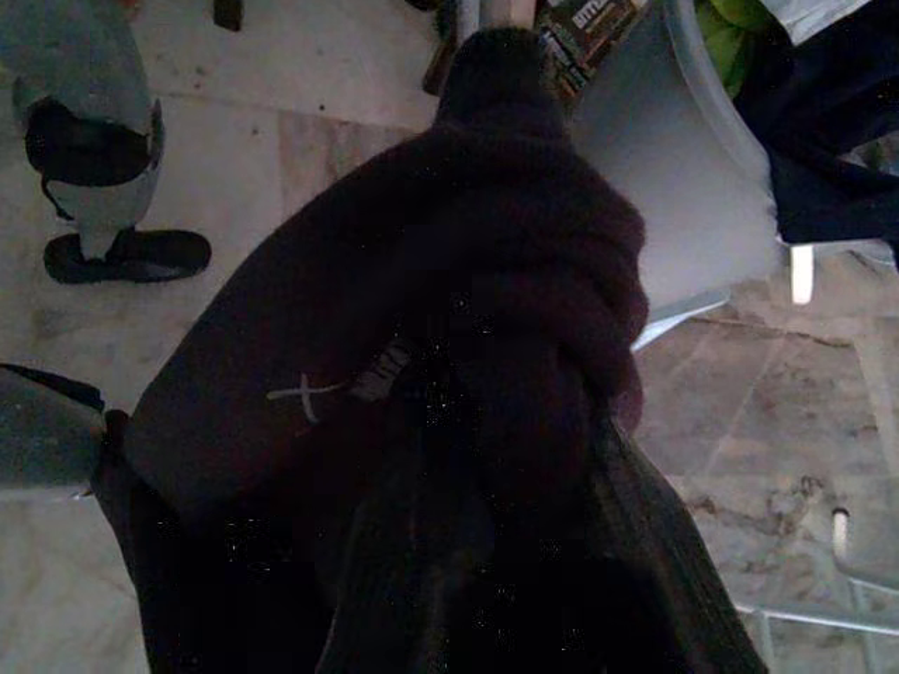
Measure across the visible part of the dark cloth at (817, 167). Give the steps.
True size ≈ 13.5 cm
Endpoints: (817, 34), (817, 240)
Size in pixels = 240 - 34 = 206 px
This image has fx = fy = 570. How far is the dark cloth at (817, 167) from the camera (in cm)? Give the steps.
Distance = focal length * true size / size in pixels = 570 * 13.5 / 206 = 37.4 cm
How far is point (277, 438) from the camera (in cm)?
10.0
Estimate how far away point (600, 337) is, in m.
0.065
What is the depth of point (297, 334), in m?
0.087
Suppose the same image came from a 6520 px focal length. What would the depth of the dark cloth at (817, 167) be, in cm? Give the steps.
Distance = focal length * true size / size in pixels = 6520 * 13.5 / 206 = 427.3 cm
